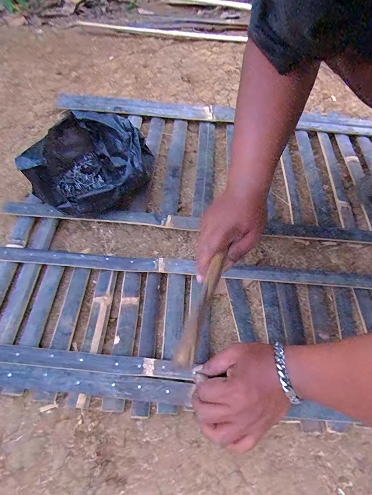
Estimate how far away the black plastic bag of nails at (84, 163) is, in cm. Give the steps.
Endpoints: (43, 203), (132, 123)
True span ≈ 21.1 cm
Span in pixels = √((132 - 43)² + (203 - 123)²) = 120 px
Focal length ≈ 280 px
Distance = focal length × true span / span in pixels = 280 × 21.1 / 120 = 49.2 cm
